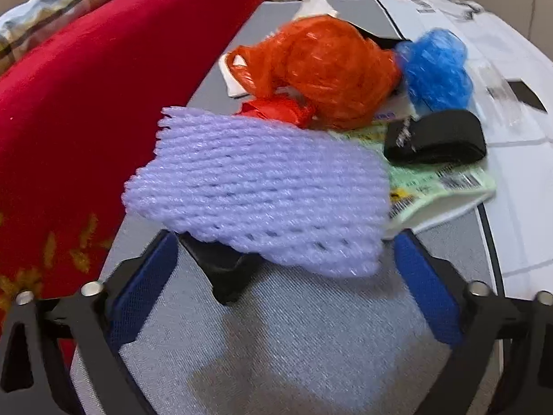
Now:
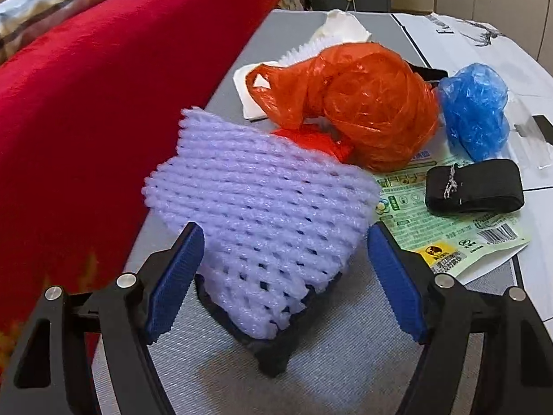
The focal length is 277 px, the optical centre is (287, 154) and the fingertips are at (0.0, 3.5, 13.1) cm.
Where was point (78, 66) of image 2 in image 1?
[82, 59]
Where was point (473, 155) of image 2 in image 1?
[436, 113]
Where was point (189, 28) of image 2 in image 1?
[180, 23]
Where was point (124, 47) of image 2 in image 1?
[120, 43]
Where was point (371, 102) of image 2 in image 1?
[319, 63]
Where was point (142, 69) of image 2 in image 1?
[138, 60]
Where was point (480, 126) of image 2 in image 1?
[442, 86]
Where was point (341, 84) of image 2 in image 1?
[296, 52]
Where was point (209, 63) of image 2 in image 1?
[200, 54]
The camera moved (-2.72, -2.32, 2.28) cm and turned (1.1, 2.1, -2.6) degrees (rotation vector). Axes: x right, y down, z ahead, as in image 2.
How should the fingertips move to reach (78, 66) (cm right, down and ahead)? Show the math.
In image 1: (82, 59)
Lens distortion: too large to triangulate
Depth ≈ 14.8 cm
Right of the camera ≈ -14.9 cm
Down from the camera ≈ -6.2 cm
Offset = (right, down, depth) - fingertips = (-14.9, -6.2, 14.8) - (0.0, 3.5, 13.1) = (-14.9, -9.7, 1.7) cm
Would the fingertips close on that exact spot? no
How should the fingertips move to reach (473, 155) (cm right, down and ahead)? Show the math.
In image 1: (436, 113)
Lens distortion: too large to triangulate
Depth ≈ 16.6 cm
Right of the camera ≈ 13.4 cm
Down from the camera ≈ 0.1 cm
Offset = (right, down, depth) - fingertips = (13.4, 0.1, 16.6) - (0.0, 3.5, 13.1) = (13.4, -3.4, 3.5) cm
Would the fingertips close on that exact spot? no
